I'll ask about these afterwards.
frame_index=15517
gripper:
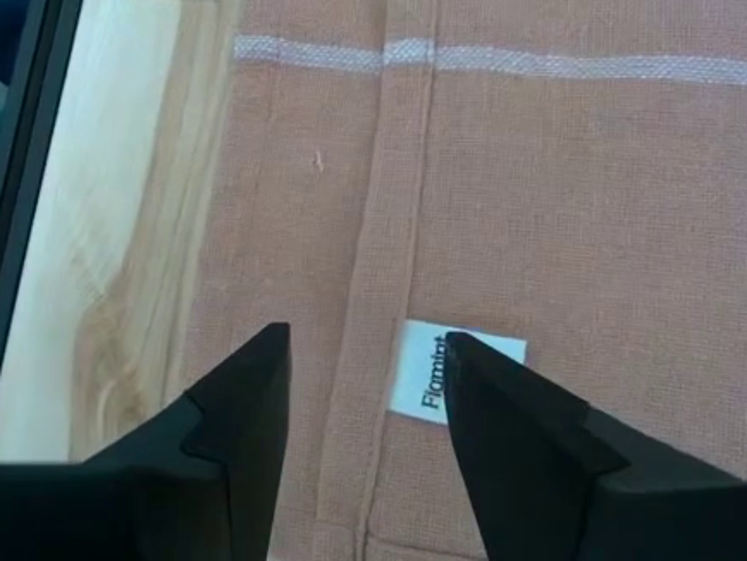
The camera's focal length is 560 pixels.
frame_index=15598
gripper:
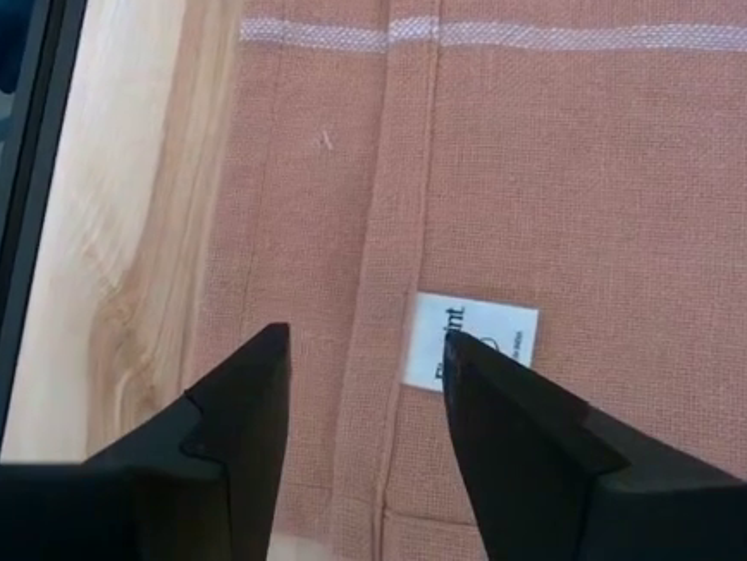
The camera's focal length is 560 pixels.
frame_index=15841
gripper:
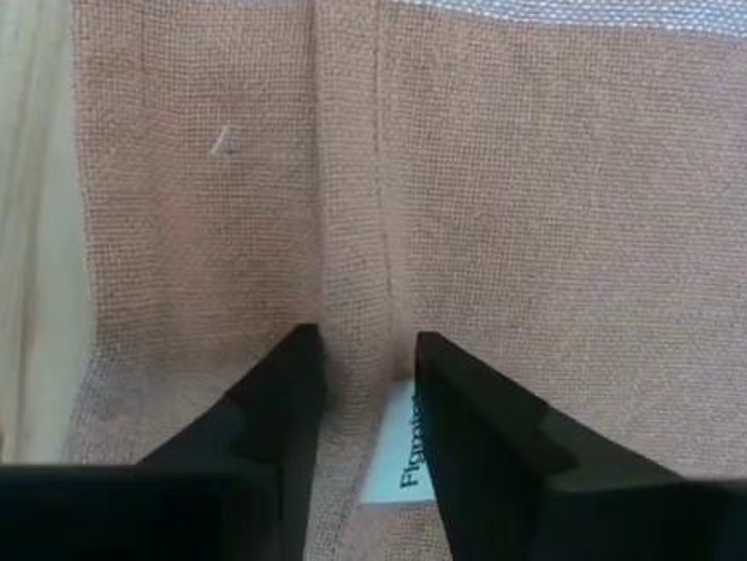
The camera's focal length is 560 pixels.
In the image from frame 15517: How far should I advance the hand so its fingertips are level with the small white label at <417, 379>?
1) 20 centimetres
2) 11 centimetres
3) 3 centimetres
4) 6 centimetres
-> 3
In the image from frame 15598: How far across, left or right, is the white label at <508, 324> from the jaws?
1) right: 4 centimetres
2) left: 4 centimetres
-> 1
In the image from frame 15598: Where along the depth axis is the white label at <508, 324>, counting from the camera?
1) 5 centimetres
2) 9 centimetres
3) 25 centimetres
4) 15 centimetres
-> 4
